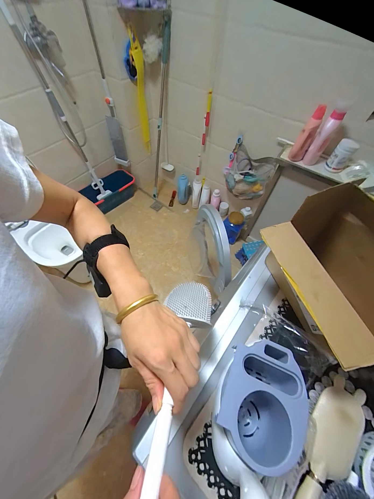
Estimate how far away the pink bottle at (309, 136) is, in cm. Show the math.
Endpoints: (324, 104), (292, 161)
Physical span ~ 32.6 cm
Span in the image = sqrt((324 - 292)**2 + (161 - 104)**2) = 65 px
Focal length ~ 190 px
Distance from the camera = focal length * physical span / span in the image = 190 * 32.6 / 65 = 95.3 cm
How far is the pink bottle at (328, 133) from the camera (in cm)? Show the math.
Endpoints: (346, 101), (304, 165)
Physical span ~ 36.5 cm
Span in the image = sqrt((346 - 304)**2 + (165 - 101)**2) = 77 px
Distance from the camera = focal length * physical span / span in the image = 190 * 36.5 / 77 = 90.1 cm
